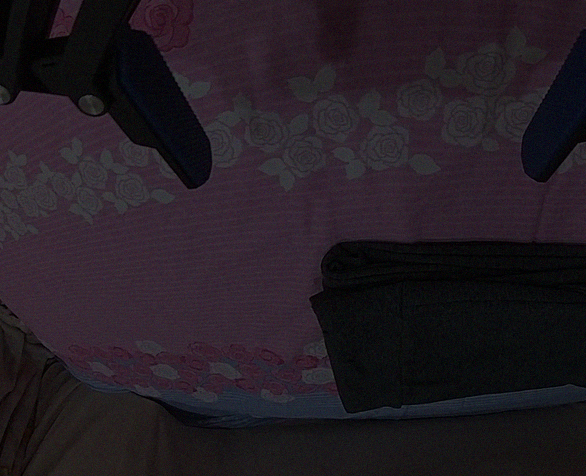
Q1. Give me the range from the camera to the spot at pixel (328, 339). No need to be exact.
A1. Roughly 22cm.

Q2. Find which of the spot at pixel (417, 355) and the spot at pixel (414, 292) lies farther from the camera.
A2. The spot at pixel (417, 355).

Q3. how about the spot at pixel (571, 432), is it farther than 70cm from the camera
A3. No.

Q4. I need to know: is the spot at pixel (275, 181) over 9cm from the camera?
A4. Yes.

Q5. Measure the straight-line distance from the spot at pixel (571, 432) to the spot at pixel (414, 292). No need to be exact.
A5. Roughly 37cm.

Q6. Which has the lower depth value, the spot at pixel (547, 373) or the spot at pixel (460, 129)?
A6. The spot at pixel (460, 129).

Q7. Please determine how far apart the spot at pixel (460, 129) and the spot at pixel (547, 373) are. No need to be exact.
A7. Roughly 25cm.

